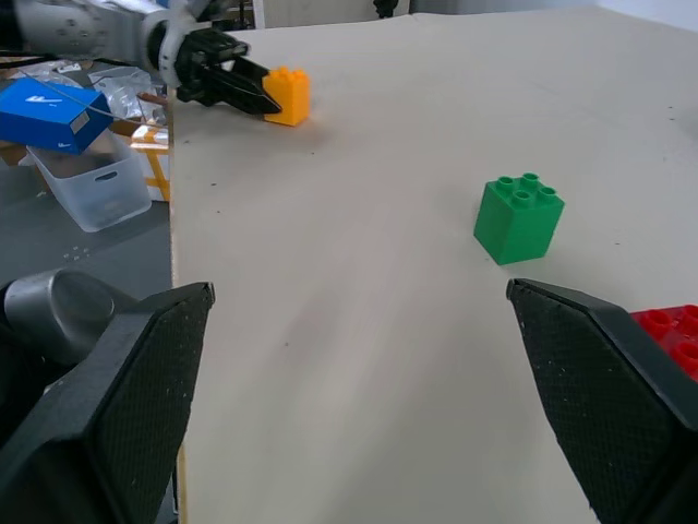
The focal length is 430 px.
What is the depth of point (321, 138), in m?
0.370
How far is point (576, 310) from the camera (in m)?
0.077
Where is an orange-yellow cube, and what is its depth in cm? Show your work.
Position in the image: (287, 86)
Endpoints: (286, 68), (286, 123)
Size in pixels = 123 − 68 = 55 px
Physical size ≈ 4.6 cm
Distance = focal length × physical size ÷ size in pixels = 430 × 4.6 ÷ 55 = 36.0 cm
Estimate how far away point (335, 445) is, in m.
0.164
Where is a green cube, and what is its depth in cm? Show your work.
Position in the image: (519, 213)
Endpoints: (507, 263), (530, 174)
Size in pixels = √((530 − 507)² + (263 − 174)²) = 92 px
Physical size ≈ 5.2 cm
Distance = focal length × physical size ÷ size in pixels = 430 × 5.2 ÷ 92 = 24.3 cm
